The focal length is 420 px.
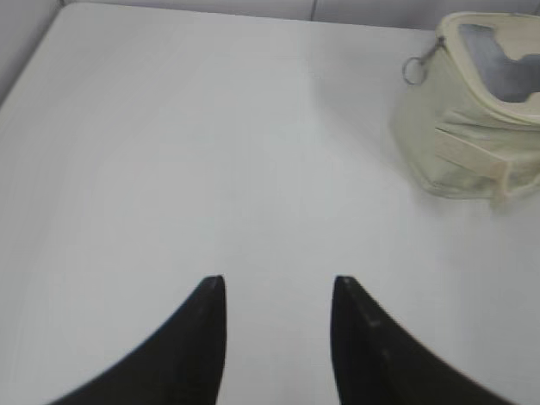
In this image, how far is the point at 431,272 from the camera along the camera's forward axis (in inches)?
15.24

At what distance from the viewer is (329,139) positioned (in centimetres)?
48.6

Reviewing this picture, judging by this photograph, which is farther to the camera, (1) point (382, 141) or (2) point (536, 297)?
(1) point (382, 141)

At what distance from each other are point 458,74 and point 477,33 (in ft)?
0.217

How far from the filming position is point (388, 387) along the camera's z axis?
7.0cm

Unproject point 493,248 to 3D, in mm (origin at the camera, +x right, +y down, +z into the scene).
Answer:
(212, 44, 409)

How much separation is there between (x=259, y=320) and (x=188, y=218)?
0.120 meters

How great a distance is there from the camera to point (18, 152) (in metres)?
0.438

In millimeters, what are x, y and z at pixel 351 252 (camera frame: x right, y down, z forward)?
(76, 46, 393)

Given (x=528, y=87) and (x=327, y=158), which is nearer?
(x=528, y=87)

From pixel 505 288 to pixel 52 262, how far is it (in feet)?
1.299

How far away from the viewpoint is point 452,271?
390 mm

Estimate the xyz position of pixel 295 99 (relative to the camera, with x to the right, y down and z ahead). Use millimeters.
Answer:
(32, -129, 525)

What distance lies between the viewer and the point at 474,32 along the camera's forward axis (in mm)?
387

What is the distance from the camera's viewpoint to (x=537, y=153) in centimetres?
38.5

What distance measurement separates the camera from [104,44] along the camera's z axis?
0.567 meters

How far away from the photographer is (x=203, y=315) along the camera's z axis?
93 mm

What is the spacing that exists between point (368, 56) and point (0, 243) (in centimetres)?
49.7

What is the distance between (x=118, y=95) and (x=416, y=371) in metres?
0.503

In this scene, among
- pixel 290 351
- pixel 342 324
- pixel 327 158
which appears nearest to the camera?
pixel 342 324

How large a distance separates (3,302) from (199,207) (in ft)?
0.577

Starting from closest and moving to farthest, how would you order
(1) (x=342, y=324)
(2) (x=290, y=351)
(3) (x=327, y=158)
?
(1) (x=342, y=324) → (2) (x=290, y=351) → (3) (x=327, y=158)

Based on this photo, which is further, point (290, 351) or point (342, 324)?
point (290, 351)
